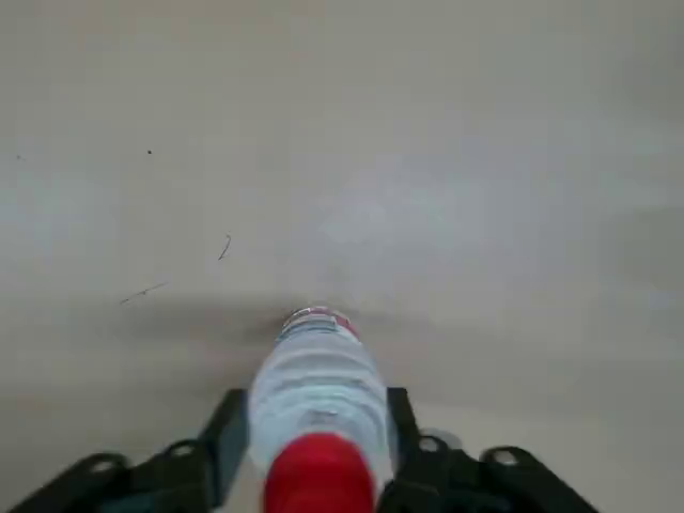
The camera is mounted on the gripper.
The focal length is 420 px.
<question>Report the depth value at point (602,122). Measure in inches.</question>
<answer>From the viewpoint of this photo, point (602,122) is 12.9 in away.</answer>
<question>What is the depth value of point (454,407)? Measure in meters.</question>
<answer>Point (454,407) has a depth from the camera of 0.326 m.</answer>
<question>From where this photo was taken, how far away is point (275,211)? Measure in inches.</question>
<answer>The depth of point (275,211) is 12.7 in.</answer>
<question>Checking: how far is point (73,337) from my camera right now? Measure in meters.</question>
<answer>Seen from the camera, point (73,337) lies at a depth of 0.319 m.</answer>
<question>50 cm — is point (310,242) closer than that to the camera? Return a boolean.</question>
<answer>True</answer>
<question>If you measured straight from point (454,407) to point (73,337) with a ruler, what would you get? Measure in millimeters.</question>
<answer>Going straight from point (454,407) to point (73,337) covers 303 mm.</answer>
